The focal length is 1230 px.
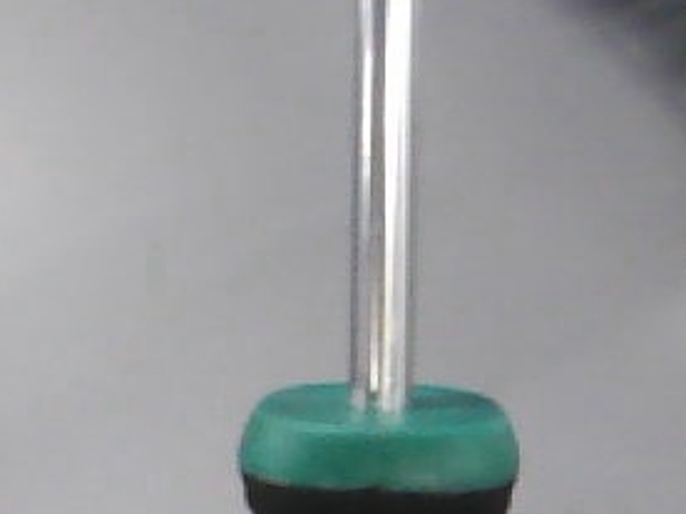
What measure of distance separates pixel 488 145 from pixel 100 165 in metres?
0.53

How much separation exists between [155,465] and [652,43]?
0.93 metres

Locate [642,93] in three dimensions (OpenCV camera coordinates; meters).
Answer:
(0.415, -0.228, 1.703)

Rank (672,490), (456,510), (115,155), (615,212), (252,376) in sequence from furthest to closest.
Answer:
1. (115,155)
2. (615,212)
3. (252,376)
4. (672,490)
5. (456,510)

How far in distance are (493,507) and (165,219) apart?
153.9cm

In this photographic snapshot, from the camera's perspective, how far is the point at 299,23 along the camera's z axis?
73.60 inches

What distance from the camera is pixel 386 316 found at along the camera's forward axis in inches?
4.44

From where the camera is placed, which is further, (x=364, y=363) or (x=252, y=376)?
(x=252, y=376)

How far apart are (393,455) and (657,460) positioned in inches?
50.68

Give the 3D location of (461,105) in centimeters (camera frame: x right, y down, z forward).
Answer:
(16.5, -21.1, 171.0)

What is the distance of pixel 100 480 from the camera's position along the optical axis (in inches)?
53.55

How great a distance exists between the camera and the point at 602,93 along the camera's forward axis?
170.8 cm

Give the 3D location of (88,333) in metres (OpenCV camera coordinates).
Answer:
(-0.306, 0.093, 1.498)

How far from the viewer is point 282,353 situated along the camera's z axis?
1.46 m

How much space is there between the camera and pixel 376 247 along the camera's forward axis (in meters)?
0.12

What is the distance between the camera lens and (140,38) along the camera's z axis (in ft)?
6.10

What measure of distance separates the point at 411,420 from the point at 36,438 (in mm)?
1361

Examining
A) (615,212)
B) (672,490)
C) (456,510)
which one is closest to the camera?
(456,510)

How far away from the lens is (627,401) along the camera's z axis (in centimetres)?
137.7

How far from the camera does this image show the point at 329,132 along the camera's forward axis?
1708 millimetres

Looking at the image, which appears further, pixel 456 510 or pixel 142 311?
pixel 142 311

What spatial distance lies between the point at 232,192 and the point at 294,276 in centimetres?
17.5

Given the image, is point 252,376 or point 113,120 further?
point 113,120
